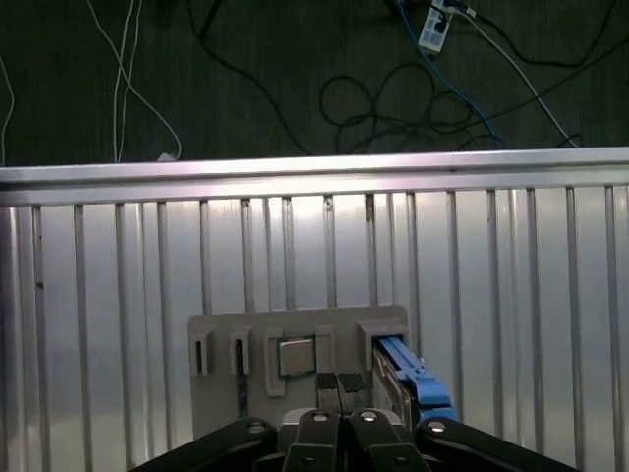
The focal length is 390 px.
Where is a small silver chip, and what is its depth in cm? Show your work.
Pixel: (294, 355)
Opposite edges: (296, 338), (296, 376)
Size in pixels = 376 - 338 = 38 px
Real size ≈ 3.5 cm
Depth = focal length · real size / size in pixels = 390 · 3.5 / 38 = 35.9 cm
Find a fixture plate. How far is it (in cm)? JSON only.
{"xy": [225, 403], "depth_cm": 36.4}
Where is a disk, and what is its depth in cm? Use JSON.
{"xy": [408, 380], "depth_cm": 23.9}
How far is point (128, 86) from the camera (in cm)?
120.5
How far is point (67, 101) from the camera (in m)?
1.203
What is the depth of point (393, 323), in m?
0.358
